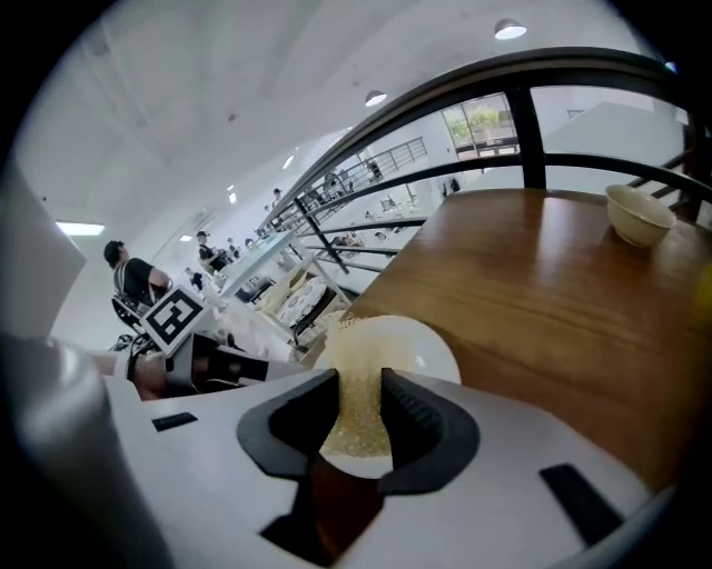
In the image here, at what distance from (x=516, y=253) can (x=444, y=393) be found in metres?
0.208

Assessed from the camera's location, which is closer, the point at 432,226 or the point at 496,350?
the point at 496,350

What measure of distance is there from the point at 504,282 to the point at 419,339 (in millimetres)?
115

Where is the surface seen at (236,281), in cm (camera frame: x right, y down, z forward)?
(-97.7, -5.0, 114.6)

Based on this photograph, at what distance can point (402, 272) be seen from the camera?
0.253m

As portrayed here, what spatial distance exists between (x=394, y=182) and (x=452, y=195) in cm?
27.1

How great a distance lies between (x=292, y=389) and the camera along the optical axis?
0.073 meters

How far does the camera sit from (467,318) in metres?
0.152

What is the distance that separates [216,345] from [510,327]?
267mm

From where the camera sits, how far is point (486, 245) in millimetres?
202

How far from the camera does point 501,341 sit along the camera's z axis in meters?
0.119

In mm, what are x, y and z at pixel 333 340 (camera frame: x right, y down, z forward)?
(-19, 37, 114)

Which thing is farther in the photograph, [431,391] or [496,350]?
[496,350]

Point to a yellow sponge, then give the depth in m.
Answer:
(357, 413), 0.101 m

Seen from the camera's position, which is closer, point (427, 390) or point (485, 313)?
point (427, 390)

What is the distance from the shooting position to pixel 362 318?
0.229 meters

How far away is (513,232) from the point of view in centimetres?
19.0

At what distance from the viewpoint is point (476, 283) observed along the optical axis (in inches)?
6.79
